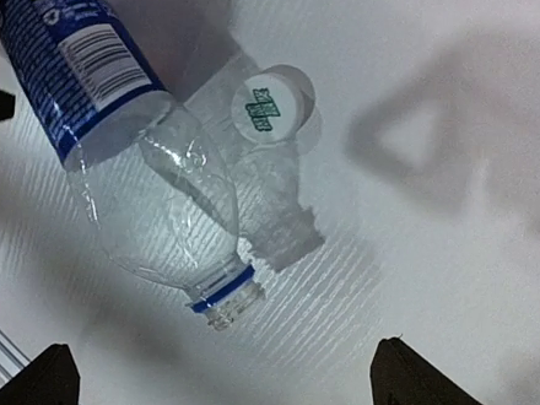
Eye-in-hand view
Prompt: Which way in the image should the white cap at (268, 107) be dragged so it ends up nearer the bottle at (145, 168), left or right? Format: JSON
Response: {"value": "left"}

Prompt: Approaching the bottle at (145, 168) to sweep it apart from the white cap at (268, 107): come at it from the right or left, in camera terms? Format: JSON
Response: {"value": "right"}

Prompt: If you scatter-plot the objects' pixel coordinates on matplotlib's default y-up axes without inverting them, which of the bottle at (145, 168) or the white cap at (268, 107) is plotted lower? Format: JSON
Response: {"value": "the white cap"}

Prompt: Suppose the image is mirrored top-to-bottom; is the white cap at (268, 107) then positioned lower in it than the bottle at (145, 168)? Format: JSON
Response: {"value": "yes"}

